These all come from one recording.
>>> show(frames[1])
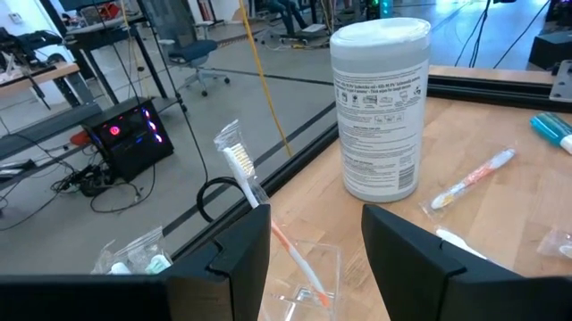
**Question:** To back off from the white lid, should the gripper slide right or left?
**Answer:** left

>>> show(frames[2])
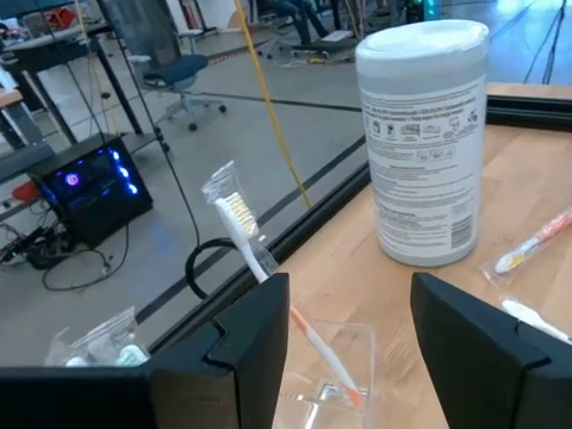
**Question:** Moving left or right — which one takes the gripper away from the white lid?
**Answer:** left

